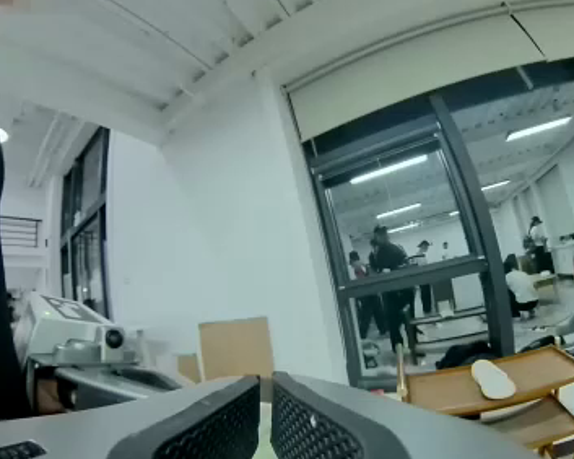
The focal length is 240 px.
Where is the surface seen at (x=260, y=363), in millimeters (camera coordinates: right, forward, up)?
(-145, 1318, -797)

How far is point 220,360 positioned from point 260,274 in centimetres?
68.1

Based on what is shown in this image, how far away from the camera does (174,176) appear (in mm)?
1881

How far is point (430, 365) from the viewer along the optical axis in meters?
1.338

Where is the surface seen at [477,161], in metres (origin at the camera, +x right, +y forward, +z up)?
(1.322, 1.486, 0.488)

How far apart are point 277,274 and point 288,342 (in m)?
0.387

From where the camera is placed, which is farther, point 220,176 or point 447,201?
point 220,176

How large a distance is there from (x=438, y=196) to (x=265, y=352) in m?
1.376

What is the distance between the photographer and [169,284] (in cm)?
176.1

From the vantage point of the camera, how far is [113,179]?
8.091 ft

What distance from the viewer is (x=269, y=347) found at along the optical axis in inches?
51.43

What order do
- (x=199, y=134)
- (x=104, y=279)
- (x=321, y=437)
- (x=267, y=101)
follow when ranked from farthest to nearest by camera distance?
(x=104, y=279) > (x=199, y=134) > (x=267, y=101) > (x=321, y=437)

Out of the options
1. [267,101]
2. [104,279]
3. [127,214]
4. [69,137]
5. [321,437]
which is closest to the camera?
[321,437]

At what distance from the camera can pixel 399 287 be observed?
130.1 cm

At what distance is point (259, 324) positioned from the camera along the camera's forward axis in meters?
1.356

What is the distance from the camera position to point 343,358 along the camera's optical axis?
1.305 metres

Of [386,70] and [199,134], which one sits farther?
[199,134]

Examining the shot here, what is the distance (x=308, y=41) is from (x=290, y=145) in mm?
727

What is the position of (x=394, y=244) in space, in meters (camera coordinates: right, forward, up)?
(0.656, 1.450, -0.086)

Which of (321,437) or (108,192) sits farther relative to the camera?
(108,192)

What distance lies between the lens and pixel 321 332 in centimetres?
118.6

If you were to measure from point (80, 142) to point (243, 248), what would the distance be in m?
4.588

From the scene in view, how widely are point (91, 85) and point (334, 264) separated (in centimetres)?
213.5
